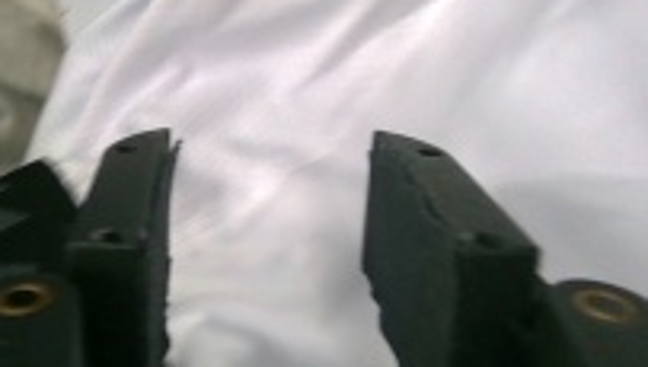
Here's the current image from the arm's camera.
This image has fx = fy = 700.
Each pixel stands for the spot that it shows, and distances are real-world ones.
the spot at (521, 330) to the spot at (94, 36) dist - 5.7 in
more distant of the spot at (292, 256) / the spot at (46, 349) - The spot at (292, 256)
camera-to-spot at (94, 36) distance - 7.1 in
